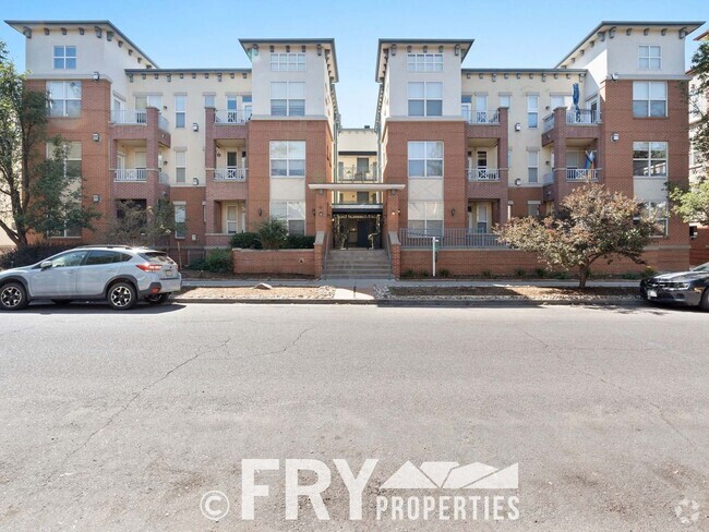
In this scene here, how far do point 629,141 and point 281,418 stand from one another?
89.4ft

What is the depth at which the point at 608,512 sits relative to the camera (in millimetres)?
2959

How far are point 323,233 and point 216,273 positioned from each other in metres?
5.23

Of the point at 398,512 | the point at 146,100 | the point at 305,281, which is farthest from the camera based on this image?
the point at 146,100

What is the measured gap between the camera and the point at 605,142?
25031mm

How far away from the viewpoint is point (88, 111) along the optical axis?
81.3 feet

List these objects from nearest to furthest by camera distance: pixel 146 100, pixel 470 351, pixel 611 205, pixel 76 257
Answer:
pixel 470 351 < pixel 76 257 < pixel 611 205 < pixel 146 100

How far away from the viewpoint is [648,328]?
9578mm

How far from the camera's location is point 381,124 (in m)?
30.2

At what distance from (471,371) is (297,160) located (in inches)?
806

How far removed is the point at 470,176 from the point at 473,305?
14.1m

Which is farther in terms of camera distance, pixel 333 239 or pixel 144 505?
pixel 333 239

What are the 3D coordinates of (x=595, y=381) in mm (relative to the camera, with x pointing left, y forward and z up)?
(-3057, 5785, -1463)

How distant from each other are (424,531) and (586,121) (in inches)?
1112

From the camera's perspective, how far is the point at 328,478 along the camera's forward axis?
3395 millimetres

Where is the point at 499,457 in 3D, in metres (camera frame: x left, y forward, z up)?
(-1.18, 3.70, -1.56)

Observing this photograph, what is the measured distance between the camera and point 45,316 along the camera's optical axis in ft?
35.4

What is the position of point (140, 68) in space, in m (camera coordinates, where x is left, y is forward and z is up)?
(13.54, 28.75, 12.51)

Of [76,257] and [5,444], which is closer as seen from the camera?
[5,444]

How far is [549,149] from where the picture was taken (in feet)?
91.4

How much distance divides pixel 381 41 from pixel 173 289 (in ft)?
60.8

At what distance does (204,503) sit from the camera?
3.09m

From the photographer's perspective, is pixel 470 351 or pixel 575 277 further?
pixel 575 277
